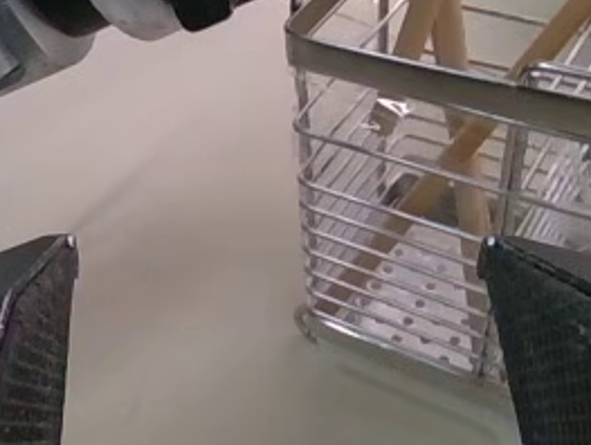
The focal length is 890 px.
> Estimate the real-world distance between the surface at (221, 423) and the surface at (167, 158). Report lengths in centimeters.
Approx. 15.2 cm
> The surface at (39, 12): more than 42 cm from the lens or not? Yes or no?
No
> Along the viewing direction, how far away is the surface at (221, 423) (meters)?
Approx. 0.313 m
